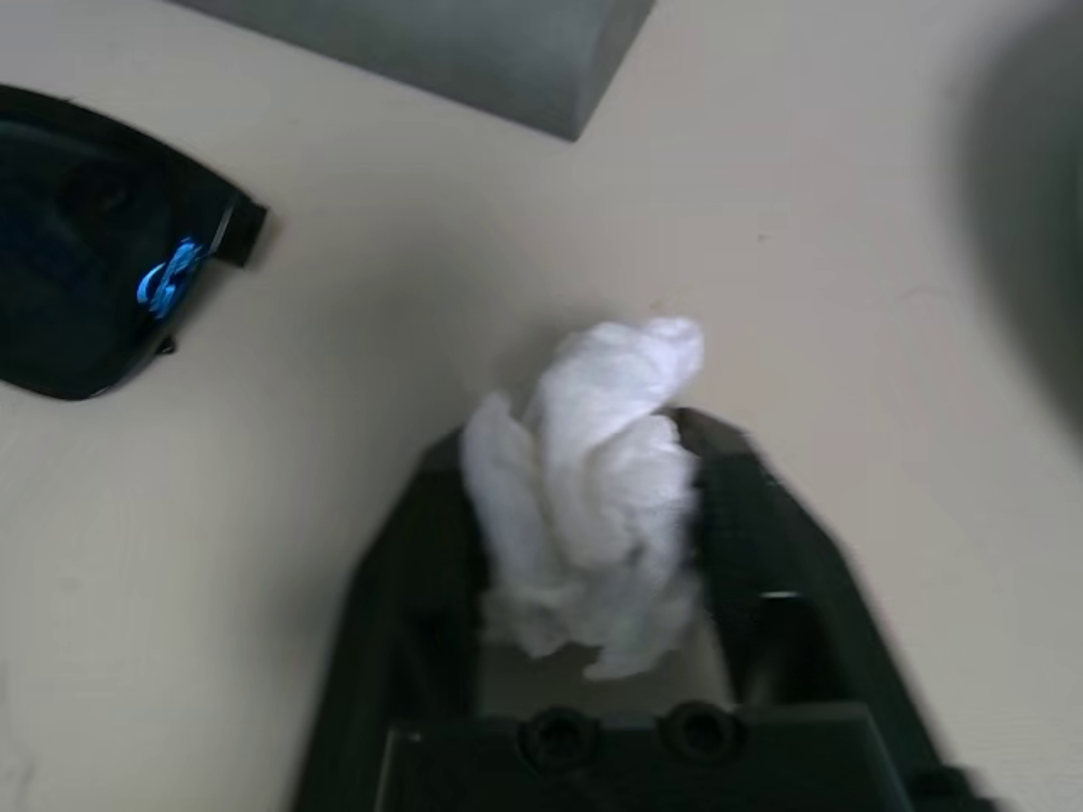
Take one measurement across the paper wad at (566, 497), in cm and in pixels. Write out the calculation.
Actual size ~ 3.2 cm
Edge pixels: (469, 497), (695, 498)
Apparent size = sqrt((695 - 469)**2 + (498 - 497)**2) = 226 px
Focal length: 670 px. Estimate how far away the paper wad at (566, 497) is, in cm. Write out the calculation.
Depth = focal length * actual size / apparent size = 670 * 3.2 / 226 = 9.5 cm
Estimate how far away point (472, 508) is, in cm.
9.4
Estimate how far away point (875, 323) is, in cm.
13.5
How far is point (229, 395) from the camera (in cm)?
12.7
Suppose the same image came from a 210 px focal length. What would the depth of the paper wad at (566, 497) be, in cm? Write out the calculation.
Depth = focal length * actual size / apparent size = 210 * 3.2 / 226 = 3.0 cm
